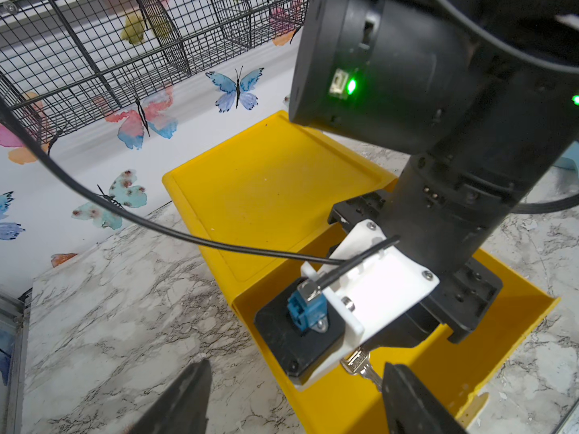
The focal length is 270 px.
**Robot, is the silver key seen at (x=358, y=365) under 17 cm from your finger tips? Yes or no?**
Yes

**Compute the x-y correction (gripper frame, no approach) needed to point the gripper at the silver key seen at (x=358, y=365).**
Right: 4.2 cm; down: 6.9 cm

